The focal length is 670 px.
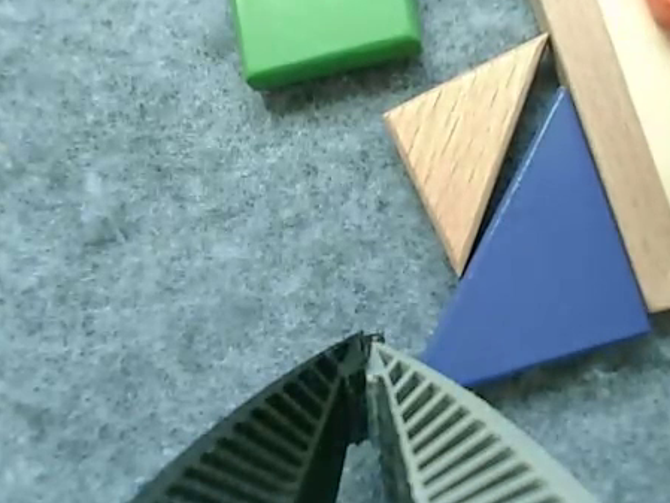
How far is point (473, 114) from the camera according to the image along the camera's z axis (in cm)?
12.3

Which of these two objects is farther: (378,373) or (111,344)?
(111,344)

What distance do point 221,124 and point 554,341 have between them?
0.079m

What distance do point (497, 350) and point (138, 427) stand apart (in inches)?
2.92

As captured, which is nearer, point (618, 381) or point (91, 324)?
point (618, 381)

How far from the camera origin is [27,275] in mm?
147

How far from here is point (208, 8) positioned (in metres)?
0.144

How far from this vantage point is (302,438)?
0.328 feet

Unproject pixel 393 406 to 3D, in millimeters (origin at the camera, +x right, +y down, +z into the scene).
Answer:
(9, 24, 103)

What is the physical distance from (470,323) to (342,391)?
0.026 m

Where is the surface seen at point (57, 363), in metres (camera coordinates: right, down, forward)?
(-0.057, 0.023, 0.144)

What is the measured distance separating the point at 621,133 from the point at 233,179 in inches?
2.98

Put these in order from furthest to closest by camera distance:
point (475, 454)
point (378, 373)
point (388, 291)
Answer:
point (388, 291)
point (378, 373)
point (475, 454)

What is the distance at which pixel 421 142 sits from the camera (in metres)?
0.124

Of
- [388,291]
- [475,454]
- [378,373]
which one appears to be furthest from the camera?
[388,291]

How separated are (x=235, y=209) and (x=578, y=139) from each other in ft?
0.225

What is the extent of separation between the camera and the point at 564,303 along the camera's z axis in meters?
0.117

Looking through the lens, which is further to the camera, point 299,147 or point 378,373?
point 299,147

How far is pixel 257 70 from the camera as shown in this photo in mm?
132

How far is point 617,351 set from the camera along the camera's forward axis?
0.403 feet

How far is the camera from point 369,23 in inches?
5.03

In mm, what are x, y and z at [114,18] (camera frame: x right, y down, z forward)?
(-46, -49, 147)

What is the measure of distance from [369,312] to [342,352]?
0.044 feet
